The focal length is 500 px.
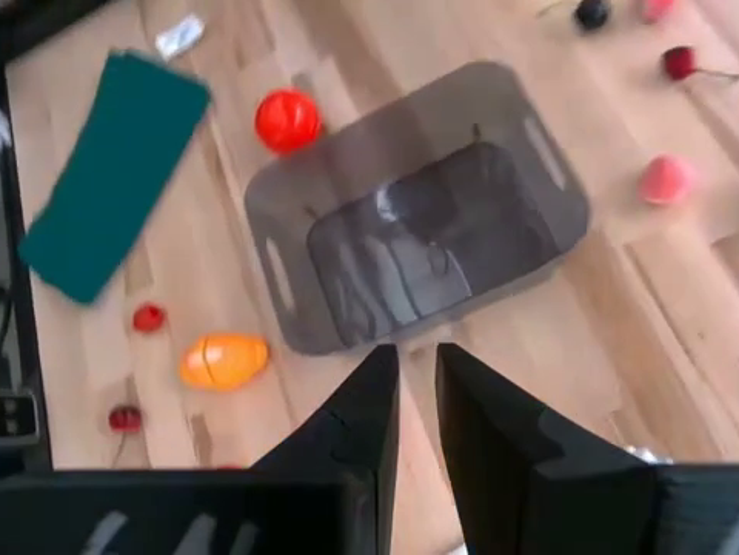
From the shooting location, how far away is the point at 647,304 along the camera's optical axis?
0.330 meters

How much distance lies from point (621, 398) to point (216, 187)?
37.0 cm

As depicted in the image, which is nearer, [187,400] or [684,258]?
[684,258]

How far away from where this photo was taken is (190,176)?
471 millimetres

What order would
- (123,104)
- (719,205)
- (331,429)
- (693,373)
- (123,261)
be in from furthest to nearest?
1. (123,104)
2. (123,261)
3. (719,205)
4. (693,373)
5. (331,429)

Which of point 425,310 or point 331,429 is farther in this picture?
point 425,310

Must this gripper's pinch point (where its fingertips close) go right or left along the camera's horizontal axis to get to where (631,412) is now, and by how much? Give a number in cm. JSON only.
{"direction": "right", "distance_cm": 15.7}

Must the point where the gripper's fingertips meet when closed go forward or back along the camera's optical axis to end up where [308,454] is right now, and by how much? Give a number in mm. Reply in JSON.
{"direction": "back", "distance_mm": 48}

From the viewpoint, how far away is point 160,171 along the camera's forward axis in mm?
473

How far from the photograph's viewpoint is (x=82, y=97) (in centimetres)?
54.5

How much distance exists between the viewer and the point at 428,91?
33.8cm

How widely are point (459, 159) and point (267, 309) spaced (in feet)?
0.646

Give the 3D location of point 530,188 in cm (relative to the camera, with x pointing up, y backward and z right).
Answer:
(6.7, -37.4, 12.1)

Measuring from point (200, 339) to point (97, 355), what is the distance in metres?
0.128

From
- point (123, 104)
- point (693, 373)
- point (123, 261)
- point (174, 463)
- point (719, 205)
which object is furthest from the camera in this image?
point (123, 104)

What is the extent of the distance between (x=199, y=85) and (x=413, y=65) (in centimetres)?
21.2

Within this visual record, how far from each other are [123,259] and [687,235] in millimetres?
463

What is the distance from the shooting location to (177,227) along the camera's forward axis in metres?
0.459

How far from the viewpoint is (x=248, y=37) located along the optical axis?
49.9cm

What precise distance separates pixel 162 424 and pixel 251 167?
23.3cm

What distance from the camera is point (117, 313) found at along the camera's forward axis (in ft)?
1.478

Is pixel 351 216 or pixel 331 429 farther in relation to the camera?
pixel 351 216

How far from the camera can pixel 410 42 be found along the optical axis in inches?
17.42

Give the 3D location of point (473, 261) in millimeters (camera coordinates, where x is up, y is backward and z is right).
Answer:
(12, -372, 78)

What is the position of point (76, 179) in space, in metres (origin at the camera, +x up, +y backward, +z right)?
(0.098, -0.500, -0.294)

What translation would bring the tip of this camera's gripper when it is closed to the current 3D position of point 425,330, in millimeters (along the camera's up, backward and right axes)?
(-20, -260, 30)

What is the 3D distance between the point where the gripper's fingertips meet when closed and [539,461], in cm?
5.1
